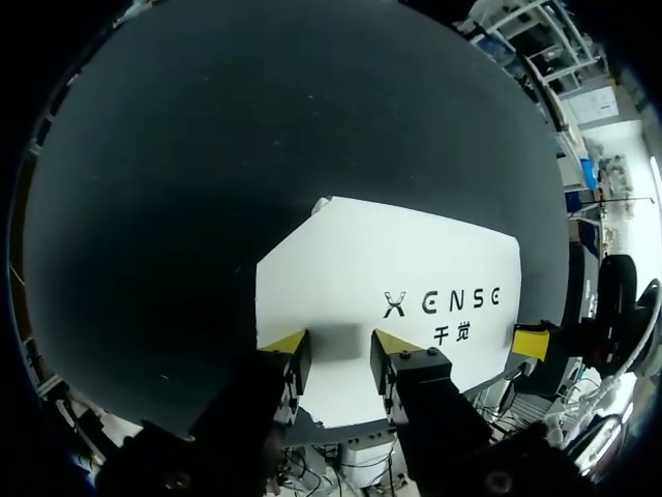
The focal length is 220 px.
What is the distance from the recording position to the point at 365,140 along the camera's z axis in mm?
165

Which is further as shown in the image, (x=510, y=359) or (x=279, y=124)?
(x=510, y=359)

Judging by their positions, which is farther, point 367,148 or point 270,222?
point 367,148

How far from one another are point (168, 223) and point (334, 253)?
0.124 meters

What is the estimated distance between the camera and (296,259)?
114mm

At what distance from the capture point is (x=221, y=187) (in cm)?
13.3

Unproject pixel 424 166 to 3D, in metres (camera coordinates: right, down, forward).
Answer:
(0.079, -0.084, 0.182)

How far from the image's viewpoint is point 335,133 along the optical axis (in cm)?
15.7

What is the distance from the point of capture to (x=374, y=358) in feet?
0.341

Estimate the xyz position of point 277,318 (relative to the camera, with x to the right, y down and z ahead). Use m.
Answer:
(-0.034, 0.034, 0.112)

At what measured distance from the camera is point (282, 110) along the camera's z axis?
0.471 feet

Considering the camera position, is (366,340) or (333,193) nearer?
(366,340)

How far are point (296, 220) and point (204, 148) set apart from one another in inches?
3.71

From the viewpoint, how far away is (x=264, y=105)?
0.456 ft

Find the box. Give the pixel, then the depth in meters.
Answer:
(414, 250), 0.136 meters

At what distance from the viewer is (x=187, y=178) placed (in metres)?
0.124

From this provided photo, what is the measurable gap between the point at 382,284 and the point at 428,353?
2.09 inches

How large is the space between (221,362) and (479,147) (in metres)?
0.352
